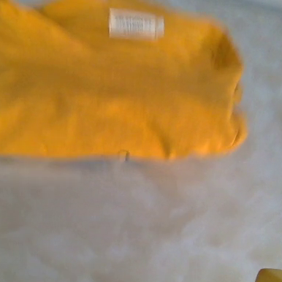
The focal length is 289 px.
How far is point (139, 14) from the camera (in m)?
0.24
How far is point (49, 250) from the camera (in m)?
0.21
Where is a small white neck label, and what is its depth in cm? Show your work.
Position in the image: (136, 24)
Edges: (109, 22), (164, 26)
Apparent span = sqrt((164 - 109)^2 + (26 - 22)^2) = 55 px
Actual span: about 4.7 cm
Depth = focal length * actual span / apparent span = 289 * 4.7 / 55 = 24.7 cm
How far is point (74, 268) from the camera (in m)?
0.20
